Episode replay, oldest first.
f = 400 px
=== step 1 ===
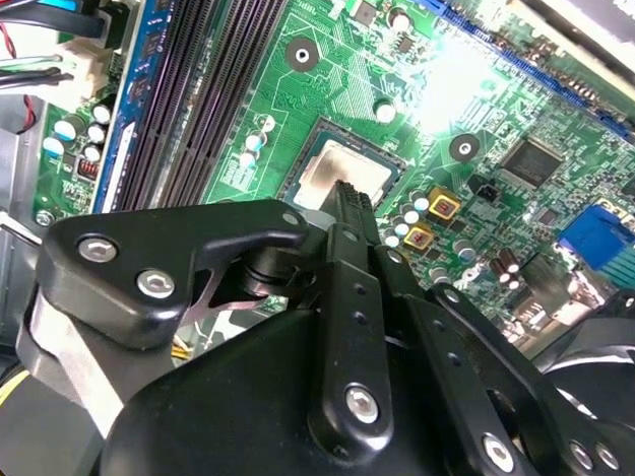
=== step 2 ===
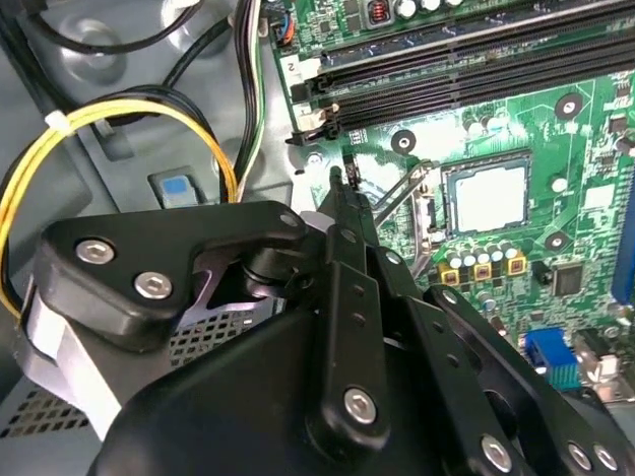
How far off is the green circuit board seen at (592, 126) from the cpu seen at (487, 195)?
5.6 cm
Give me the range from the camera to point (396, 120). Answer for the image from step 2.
18.4 cm
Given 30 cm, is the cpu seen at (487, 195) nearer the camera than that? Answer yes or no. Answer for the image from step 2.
Yes
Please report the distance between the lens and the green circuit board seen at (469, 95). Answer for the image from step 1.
15.4 cm
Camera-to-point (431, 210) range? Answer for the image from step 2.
21.0 cm
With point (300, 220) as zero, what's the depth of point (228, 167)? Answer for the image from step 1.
5.6 cm
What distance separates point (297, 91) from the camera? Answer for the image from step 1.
15.4 cm
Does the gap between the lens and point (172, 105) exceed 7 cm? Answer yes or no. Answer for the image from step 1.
Yes
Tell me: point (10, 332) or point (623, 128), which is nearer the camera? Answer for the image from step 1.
Point (623, 128)
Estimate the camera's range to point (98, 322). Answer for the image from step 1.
6.9 cm
